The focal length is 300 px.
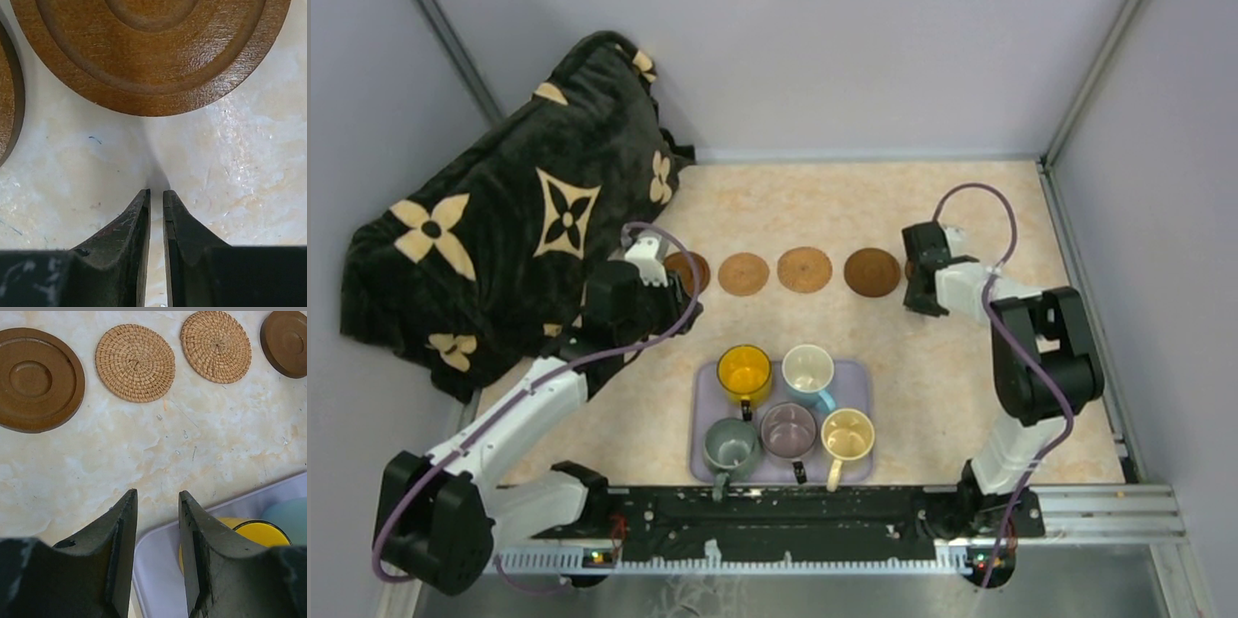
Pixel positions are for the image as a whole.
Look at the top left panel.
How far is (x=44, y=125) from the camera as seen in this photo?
0.138m

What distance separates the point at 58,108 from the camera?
0.447 ft

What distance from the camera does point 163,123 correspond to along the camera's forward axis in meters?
0.140

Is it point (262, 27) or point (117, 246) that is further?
point (262, 27)

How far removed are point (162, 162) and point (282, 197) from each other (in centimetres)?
6.7

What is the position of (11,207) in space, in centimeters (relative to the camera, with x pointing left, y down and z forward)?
(7.1, 2.7, 15.1)

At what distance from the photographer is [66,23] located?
117 millimetres

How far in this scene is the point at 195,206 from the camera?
154 mm

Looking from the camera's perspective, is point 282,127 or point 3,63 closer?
point 3,63

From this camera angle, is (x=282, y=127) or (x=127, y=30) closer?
(x=127, y=30)

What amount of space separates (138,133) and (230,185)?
0.177 ft

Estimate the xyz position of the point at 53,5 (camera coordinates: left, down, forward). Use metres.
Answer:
(0.038, -0.057, 0.115)

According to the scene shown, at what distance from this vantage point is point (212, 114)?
139mm

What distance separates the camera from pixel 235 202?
154mm

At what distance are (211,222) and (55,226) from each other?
82 millimetres

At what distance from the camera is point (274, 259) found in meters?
0.033

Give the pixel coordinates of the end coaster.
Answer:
(150, 32)

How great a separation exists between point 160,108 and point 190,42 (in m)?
0.030
